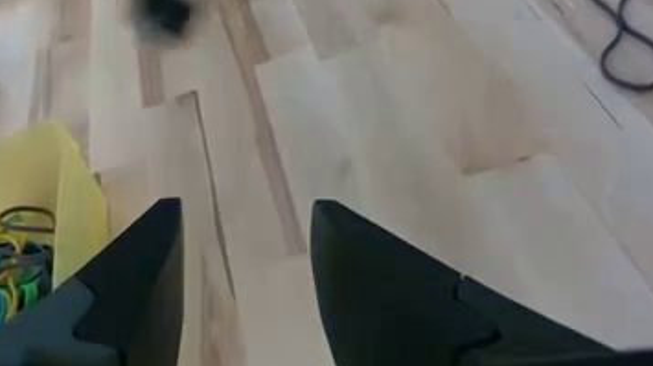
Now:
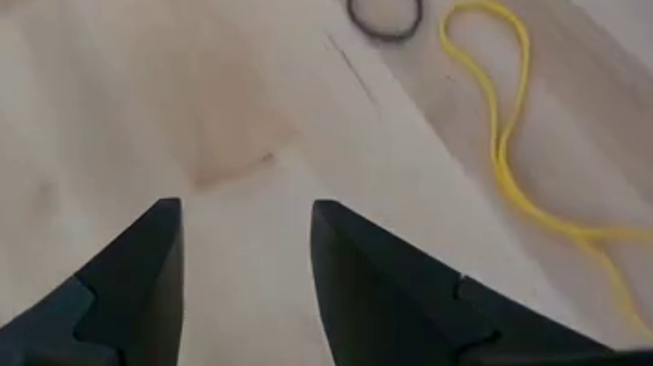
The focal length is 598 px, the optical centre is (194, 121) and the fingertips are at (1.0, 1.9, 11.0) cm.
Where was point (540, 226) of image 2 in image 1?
out of view
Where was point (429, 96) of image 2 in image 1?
out of view
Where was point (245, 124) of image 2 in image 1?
[507, 136]
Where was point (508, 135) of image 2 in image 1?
out of view
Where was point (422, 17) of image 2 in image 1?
out of view
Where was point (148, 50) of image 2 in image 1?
[432, 86]
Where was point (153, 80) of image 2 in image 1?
[435, 104]
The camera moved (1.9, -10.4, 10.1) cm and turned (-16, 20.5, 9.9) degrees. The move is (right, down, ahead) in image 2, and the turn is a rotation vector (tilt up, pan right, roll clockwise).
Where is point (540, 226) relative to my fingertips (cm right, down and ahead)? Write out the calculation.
Match in image 1: out of view, so can't triangulate
Depth by eye ≈ 20.2 cm
Right of the camera = (x − centre x) × depth ÷ focal length = (540 − 194) × 20.2 ÷ 598 = 11.7 cm
Down from the camera = (y − centre y) × depth ÷ focal length = (226 − 121) × 20.2 ÷ 598 = 3.5 cm
Offset = (right, down, depth) − fingertips = (11.7, 3.5, 20.2) − (1.0, 1.9, 11.0) = (10.7, 1.6, 9.2) cm
Between the fingers? no
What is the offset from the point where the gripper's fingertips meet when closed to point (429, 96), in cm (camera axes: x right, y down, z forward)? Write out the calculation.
Match in image 1: out of view, so can't triangulate
Depth by eye ≈ 22.5 cm
Right of the camera = (x − centre x) × depth ÷ focal length = (429 − 194) × 22.5 ÷ 598 = 8.8 cm
Down from the camera = (y − centre y) × depth ÷ focal length = (96 − 121) × 22.5 ÷ 598 = -0.9 cm
Offset = (right, down, depth) − fingertips = (8.8, -0.9, 22.5) − (1.0, 1.9, 11.0) = (7.8, -2.8, 11.5) cm
Between the fingers? no
